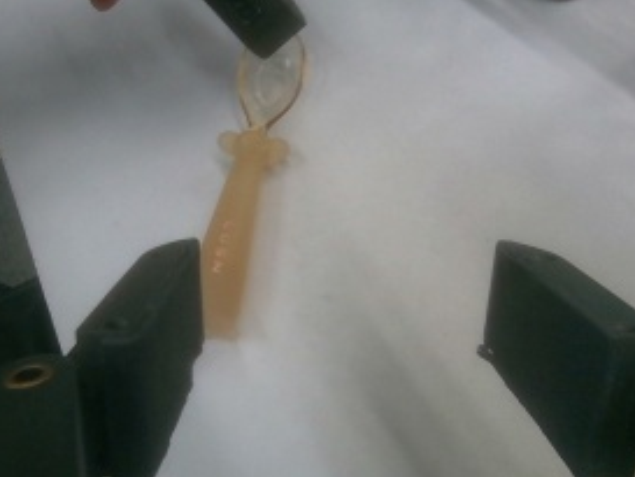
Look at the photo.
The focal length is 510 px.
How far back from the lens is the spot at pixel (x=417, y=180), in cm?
19 centimetres.
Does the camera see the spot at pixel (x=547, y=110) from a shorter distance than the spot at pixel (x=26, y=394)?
No.
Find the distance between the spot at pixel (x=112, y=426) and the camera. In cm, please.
7 centimetres.
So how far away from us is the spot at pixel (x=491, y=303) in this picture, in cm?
10 centimetres.
